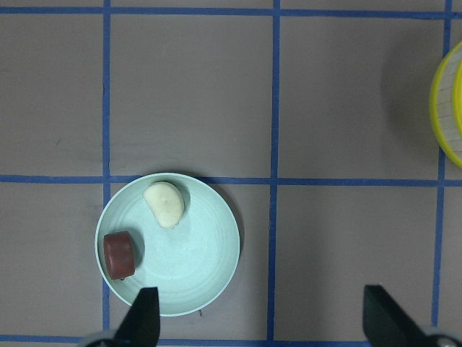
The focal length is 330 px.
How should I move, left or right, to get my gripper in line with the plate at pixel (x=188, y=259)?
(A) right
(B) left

B

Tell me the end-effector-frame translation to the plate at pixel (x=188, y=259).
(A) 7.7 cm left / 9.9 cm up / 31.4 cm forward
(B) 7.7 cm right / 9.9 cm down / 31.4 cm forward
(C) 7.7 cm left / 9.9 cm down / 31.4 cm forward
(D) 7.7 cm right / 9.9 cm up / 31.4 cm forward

C

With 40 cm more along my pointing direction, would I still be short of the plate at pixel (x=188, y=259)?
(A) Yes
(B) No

B

